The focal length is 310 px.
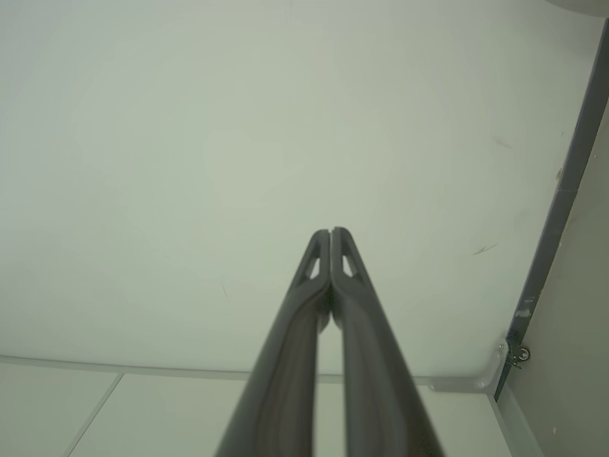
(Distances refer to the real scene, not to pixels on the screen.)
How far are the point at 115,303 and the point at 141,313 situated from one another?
0.262ft

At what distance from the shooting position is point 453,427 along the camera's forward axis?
34.36 inches

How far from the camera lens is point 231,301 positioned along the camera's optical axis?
0.906 meters

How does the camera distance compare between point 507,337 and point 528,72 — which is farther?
point 507,337

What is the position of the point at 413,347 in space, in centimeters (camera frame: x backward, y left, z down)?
(-97.5, -35.3, 38.5)

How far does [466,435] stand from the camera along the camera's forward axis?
848 mm

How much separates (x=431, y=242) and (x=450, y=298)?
20.6 centimetres

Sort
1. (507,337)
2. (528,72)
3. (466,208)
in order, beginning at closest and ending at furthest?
(528,72) → (466,208) → (507,337)

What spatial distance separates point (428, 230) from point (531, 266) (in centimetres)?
30.8

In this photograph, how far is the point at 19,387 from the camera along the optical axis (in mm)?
970

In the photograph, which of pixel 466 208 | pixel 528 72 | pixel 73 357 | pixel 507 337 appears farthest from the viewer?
pixel 73 357

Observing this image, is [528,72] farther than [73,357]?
No

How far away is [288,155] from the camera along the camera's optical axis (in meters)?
0.713

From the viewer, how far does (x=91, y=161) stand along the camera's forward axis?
738 millimetres

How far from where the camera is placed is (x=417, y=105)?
2.131 ft

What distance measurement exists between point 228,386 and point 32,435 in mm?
548

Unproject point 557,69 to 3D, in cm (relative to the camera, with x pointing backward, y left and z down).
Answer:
(-59.6, -49.0, -30.9)

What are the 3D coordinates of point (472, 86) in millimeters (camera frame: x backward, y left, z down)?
(-625, -333, -282)

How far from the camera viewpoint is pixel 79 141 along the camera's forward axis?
28.31 inches

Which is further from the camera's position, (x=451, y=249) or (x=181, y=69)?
(x=451, y=249)

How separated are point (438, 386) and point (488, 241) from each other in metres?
0.539

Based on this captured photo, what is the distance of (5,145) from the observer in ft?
2.399

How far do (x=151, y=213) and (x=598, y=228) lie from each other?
1021mm
